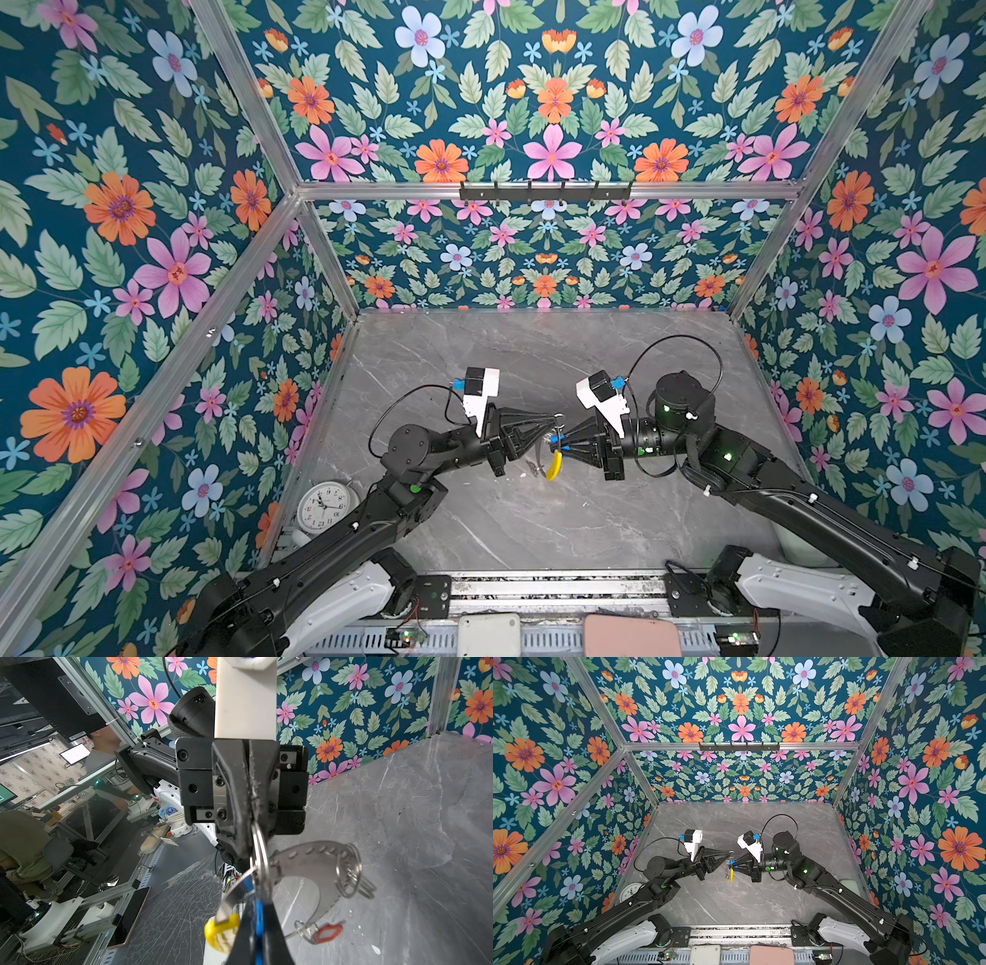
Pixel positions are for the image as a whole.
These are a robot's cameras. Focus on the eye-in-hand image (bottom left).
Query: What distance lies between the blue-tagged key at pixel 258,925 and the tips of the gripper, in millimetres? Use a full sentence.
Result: The distance from the fingertips to the blue-tagged key at pixel 258,925 is 26 mm.
